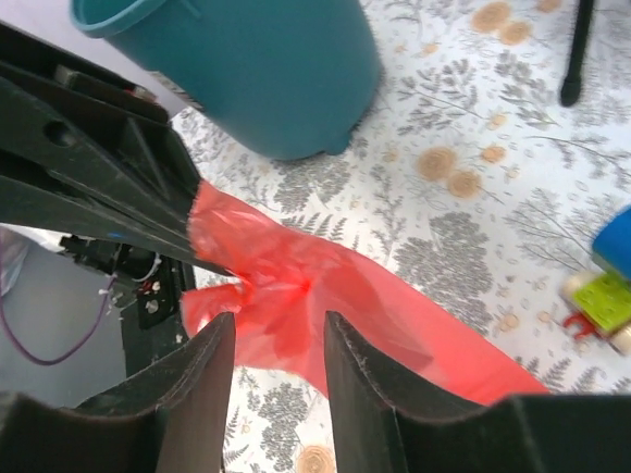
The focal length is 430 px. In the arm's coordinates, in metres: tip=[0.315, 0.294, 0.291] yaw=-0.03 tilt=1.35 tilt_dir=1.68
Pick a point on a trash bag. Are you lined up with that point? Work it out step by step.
Trash bag: at (298, 276)
Going straight down, the gripper lands at: (452, 406)
Error right in the picture: about -0.004 m
Error up in the picture: about 0.026 m
Picture right, in the arm's axes = (cos(yaw), sin(yaw)) = (cos(-0.03), sin(-0.03)) = (1.000, -0.030)
Picture up, in the arm's axes = (-sin(yaw), cos(yaw)) = (0.030, 1.000)
Move = error right * picture right + error up * picture up = -0.004 * (1.000, -0.030) + 0.026 * (0.030, 1.000) = (-0.003, 0.026) m
New position = tip + move = (0.315, 0.294) + (-0.003, 0.026) = (0.312, 0.320) m
Length of the move = sqrt((-0.003)^2 + 0.026^2) = 0.026 m
Lined up (within 0.02 m)? 0.026 >= 0.02, so no
